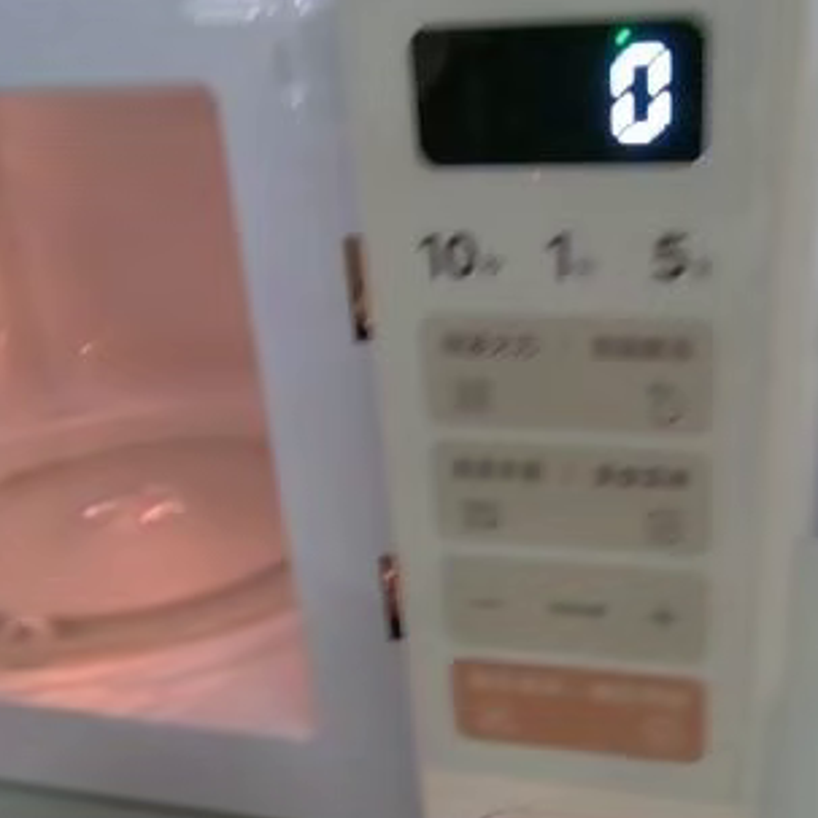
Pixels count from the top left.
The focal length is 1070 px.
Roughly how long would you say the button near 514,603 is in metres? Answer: 0.056 meters.
